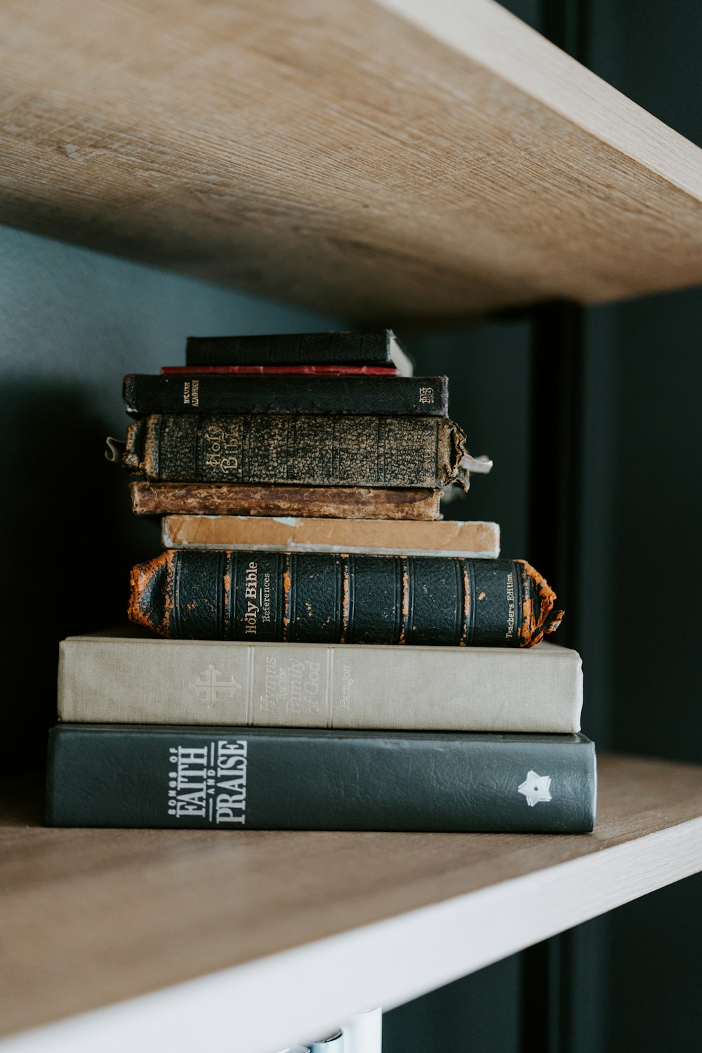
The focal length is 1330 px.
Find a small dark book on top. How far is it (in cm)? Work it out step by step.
Position in the image: (286, 395)
Endpoints: (124, 392), (446, 395)
Apparent span = sqrt((446 - 124)^2 + (395 - 392)^2) = 322 px
Physical span ≈ 14.2 cm
Depth = focal length * physical span / apparent span = 1330 * 14.2 / 322 = 58.7 cm
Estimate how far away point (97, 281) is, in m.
0.68
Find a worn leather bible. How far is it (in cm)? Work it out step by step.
Position in the image: (343, 597)
Endpoints: (132, 591), (561, 613)
Apparent span = sqrt((561 - 132)^2 + (613 - 591)^2) = 430 px
Physical span ≈ 18.2 cm
Depth = focal length * physical span / apparent span = 1330 * 18.2 / 430 = 56.3 cm
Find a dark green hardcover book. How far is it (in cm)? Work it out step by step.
Position in the image: (316, 779)
Endpoints: (50, 775), (594, 783)
Apparent span = sqrt((594 - 50)^2 + (783 - 775)^2) = 544 px
Physical span ≈ 21.9 cm
Depth = focal length * physical span / apparent span = 1330 * 21.9 / 544 = 53.5 cm
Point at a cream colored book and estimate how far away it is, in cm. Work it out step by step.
Position in the image: (319, 686)
Endpoints: (62, 677), (580, 690)
Apparent span = sqrt((580 - 62)^2 + (690 - 677)^2) = 518 px
Physical span ≈ 21.2 cm
Depth = focal length * physical span / apparent span = 1330 * 21.2 / 518 = 54.4 cm
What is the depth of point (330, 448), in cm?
58.5
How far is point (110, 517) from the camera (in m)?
0.69
